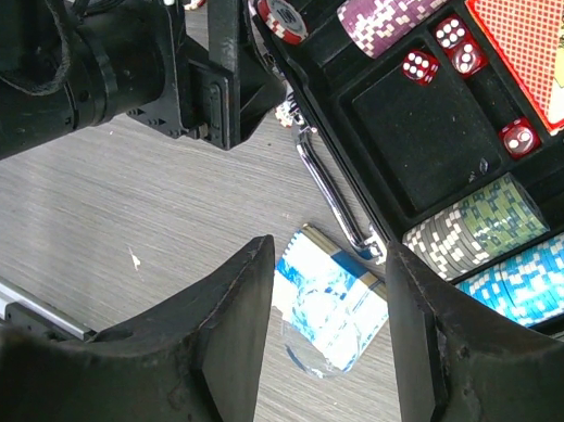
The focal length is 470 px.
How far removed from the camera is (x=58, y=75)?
8.33 inches

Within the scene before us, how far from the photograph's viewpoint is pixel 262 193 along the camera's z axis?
0.390m

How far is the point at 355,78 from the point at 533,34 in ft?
0.360

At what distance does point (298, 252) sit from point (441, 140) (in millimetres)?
132

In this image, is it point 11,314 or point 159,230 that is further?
point 11,314

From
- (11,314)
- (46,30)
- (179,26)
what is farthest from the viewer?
(11,314)

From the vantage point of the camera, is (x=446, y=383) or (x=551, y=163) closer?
(x=446, y=383)

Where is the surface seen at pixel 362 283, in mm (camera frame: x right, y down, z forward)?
(57, 51, 328)

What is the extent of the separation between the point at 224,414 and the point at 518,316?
8.54 inches

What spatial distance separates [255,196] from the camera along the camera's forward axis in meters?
0.394

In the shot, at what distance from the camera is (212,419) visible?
3.16 inches

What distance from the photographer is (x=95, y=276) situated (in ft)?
1.714

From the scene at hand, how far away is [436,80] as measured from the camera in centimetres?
29.2

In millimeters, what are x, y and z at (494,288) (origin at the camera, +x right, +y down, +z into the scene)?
(122, 44, 256)

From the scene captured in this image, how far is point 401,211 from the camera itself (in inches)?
11.83

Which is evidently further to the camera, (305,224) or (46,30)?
(305,224)

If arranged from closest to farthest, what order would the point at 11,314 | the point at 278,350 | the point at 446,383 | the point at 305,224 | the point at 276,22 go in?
1. the point at 446,383
2. the point at 276,22
3. the point at 305,224
4. the point at 278,350
5. the point at 11,314

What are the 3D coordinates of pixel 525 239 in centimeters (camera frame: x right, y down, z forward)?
(13.6, 1.6, 24.8)

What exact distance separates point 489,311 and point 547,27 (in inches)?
8.58

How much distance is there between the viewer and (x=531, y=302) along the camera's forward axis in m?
0.244

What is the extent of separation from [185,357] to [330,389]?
342mm

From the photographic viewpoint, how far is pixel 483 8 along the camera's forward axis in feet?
0.829

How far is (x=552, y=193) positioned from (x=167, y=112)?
0.236 metres
